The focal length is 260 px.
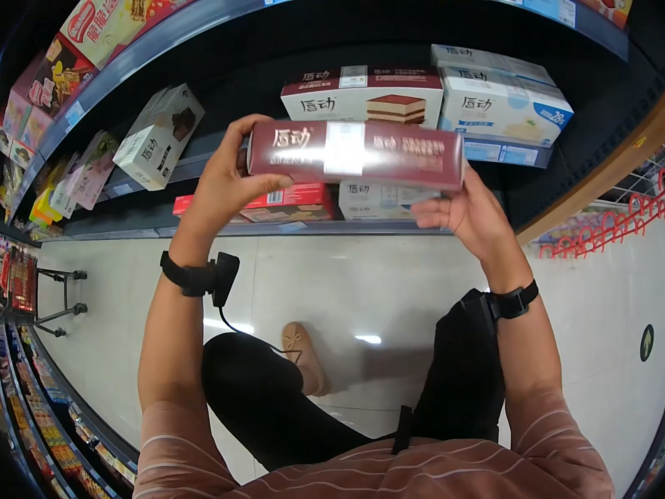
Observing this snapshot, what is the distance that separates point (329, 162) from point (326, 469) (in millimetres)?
351

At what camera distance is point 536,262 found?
69.4 centimetres

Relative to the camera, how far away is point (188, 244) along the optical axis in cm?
25.3

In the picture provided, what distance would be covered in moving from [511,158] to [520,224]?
28.9 cm

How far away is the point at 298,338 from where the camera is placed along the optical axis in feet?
2.390

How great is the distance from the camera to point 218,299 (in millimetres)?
318

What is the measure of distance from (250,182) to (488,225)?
0.911 feet

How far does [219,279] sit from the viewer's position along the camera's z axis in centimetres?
30.1

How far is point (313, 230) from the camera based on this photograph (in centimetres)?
70.3

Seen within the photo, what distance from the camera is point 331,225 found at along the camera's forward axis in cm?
68.7

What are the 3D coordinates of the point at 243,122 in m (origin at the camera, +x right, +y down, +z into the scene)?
(-0.100, -0.140, 0.246)

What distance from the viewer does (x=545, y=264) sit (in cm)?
68.9

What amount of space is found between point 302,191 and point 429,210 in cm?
32.6

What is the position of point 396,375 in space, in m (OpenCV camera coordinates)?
(0.196, 0.394, 0.713)

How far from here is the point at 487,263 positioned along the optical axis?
0.285 metres

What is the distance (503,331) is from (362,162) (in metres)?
0.293

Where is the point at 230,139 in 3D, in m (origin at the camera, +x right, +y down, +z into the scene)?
(-0.113, -0.121, 0.248)
